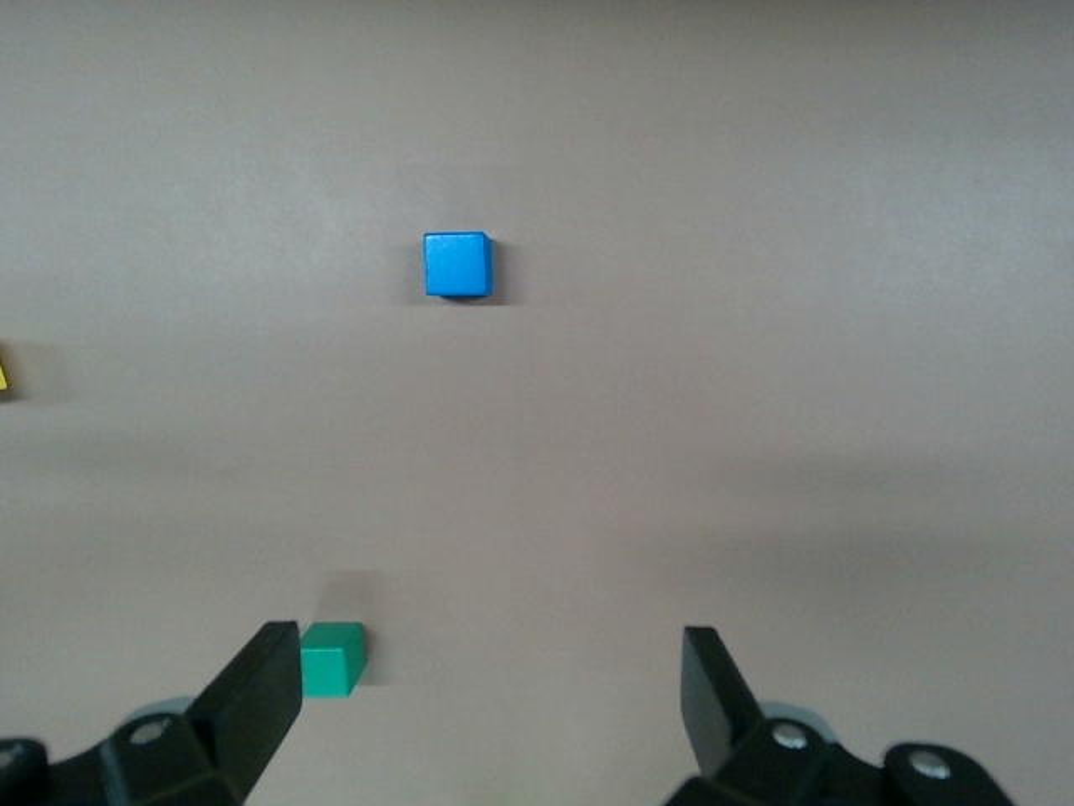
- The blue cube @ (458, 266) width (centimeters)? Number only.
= 5.6
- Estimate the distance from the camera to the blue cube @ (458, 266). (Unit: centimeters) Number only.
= 52.1
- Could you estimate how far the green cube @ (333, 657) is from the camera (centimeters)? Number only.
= 57.8
